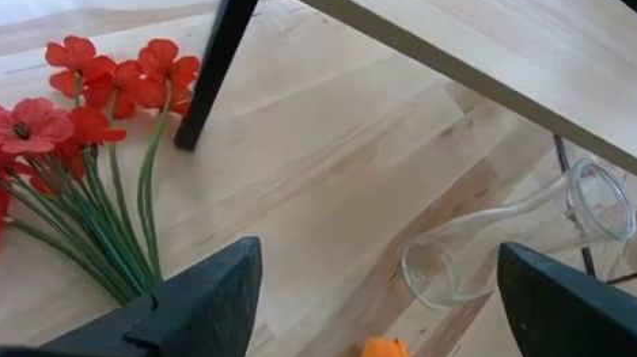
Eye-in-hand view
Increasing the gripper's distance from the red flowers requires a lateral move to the right.
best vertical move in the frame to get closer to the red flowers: up
